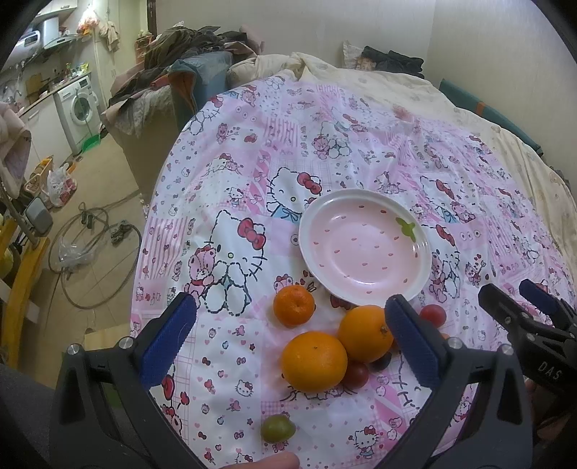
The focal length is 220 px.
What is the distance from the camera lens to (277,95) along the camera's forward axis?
1.880ft

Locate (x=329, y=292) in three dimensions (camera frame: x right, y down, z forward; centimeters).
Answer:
(4.8, 7.4, 26.1)

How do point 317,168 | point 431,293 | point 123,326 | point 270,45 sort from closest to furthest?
point 431,293
point 317,168
point 123,326
point 270,45

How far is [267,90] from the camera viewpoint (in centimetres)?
54.3

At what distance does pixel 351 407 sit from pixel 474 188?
51.6 centimetres

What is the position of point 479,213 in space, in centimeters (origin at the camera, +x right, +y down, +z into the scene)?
(39.9, -3.9, 34.1)

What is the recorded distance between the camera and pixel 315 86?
654 mm

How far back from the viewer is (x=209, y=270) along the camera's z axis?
0.24 metres

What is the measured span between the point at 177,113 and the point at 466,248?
0.66m

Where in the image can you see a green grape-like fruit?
(278,428)

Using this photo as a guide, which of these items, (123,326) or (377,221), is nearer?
(377,221)

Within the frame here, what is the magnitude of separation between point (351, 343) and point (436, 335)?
141 mm

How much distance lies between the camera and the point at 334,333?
0.746 feet

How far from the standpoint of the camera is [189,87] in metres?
0.35

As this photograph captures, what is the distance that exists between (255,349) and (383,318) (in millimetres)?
131

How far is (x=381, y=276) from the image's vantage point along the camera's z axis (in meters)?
0.28

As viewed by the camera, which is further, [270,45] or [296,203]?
[270,45]

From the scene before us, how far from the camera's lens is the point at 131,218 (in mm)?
929
